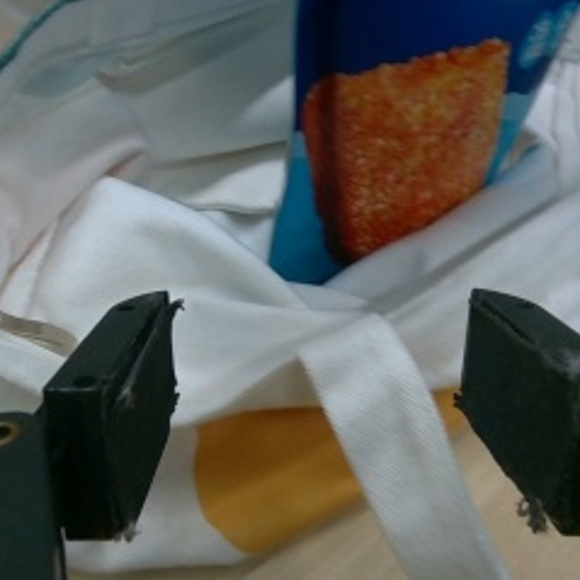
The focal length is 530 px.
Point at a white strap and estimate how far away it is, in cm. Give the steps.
Location: (362, 370)
Edges: (361, 482), (447, 441)
Size in pixels = sqrt((447 - 361)**2 + (482 - 441)**2) = 95 px
Real size ~ 1.7 cm
Depth = focal length * real size / size in pixels = 530 * 1.7 / 95 = 9.5 cm
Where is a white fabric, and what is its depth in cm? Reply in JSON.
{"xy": [122, 212], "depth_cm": 17.9}
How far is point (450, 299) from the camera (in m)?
0.170
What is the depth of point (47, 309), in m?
0.175
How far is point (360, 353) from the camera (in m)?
0.100
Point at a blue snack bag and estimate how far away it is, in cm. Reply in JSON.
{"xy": [421, 69], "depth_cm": 14.5}
